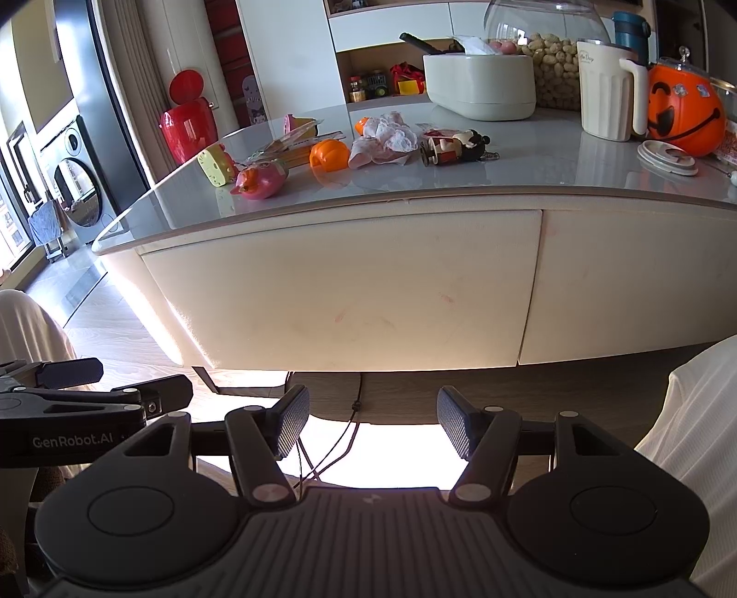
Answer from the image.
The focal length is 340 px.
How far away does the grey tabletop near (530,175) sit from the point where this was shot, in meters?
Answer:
~0.257 meters
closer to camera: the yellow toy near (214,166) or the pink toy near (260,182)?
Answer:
the pink toy
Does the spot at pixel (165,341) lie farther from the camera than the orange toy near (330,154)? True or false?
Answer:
true
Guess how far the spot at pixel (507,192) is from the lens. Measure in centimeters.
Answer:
~25.1 centimeters
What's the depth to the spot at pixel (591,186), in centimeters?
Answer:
~23.3 centimeters
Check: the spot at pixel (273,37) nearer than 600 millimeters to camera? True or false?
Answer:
false
